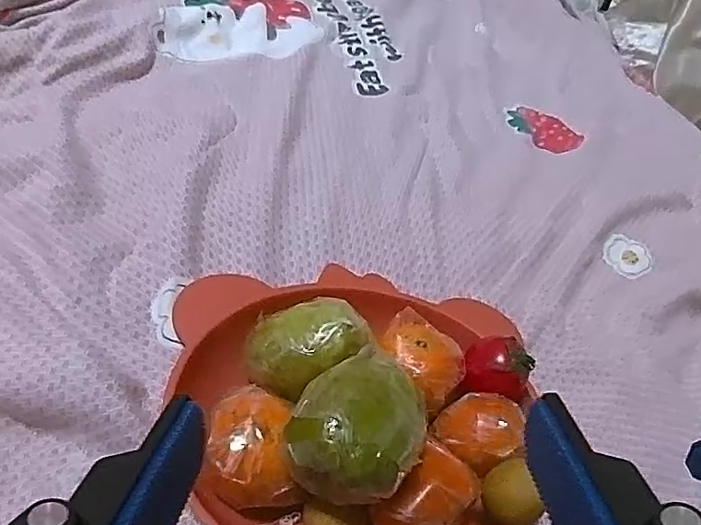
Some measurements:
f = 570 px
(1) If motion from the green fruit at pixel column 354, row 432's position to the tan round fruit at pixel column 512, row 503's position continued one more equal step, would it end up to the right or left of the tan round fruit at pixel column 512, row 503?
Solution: Right.
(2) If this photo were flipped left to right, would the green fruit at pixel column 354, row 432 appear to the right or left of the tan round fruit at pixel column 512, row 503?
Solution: Right.
